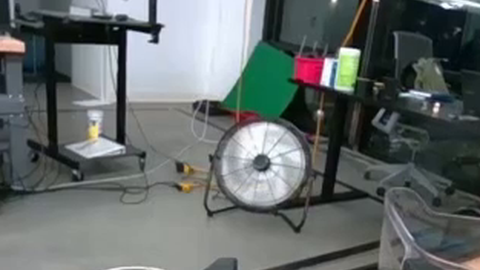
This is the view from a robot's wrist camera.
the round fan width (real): 0.47 m.
